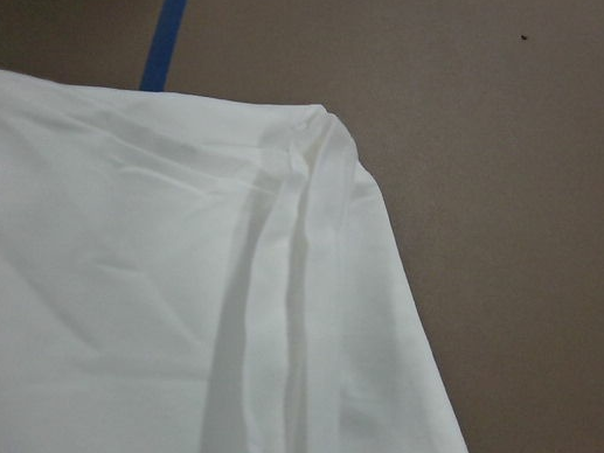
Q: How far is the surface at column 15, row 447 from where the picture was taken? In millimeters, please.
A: 178 mm.
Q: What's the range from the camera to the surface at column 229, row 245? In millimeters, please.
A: 217 mm.
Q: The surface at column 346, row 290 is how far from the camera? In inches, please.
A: 8.5 in.
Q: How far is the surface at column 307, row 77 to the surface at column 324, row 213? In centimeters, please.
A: 7.2 cm.
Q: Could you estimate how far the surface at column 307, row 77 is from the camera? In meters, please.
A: 0.258 m.
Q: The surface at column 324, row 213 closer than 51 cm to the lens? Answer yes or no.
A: Yes.
